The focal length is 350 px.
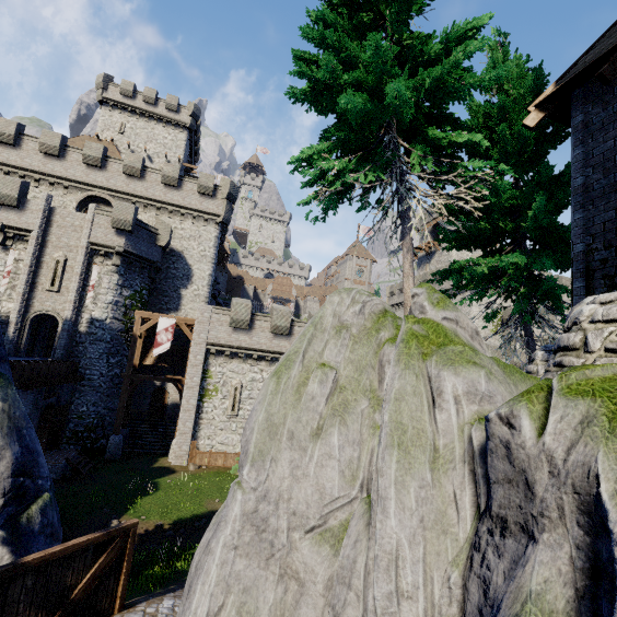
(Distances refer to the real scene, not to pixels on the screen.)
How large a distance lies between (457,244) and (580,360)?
10127 mm

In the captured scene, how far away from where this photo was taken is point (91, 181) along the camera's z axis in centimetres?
2932

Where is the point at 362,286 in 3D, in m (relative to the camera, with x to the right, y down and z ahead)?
(11.56, -4.62, 74.94)

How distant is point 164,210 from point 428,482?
107 ft

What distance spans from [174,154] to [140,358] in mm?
28492

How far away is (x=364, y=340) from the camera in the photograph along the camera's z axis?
6154 mm

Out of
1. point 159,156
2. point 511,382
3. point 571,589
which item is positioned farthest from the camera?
point 159,156

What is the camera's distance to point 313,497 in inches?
168

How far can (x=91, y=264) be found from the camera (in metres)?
25.1

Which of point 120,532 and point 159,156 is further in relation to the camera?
point 159,156

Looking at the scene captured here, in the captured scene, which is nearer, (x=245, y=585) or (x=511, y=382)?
(x=245, y=585)

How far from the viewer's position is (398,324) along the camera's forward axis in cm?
709

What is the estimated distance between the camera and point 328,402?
5200mm

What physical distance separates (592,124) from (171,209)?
98.4ft

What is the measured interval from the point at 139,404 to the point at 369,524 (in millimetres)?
29166

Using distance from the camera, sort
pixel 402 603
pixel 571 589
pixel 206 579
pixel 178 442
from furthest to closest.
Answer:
pixel 178 442 → pixel 206 579 → pixel 402 603 → pixel 571 589

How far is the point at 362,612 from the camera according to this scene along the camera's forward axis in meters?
2.94

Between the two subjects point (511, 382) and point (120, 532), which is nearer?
point (511, 382)

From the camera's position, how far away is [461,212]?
1157 centimetres

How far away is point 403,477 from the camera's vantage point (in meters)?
3.29

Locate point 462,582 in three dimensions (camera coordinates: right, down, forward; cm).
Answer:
(119, 213, 264)

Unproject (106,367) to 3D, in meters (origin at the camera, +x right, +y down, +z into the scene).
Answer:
(-14.45, 4.24, 25.01)

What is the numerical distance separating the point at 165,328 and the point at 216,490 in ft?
37.1
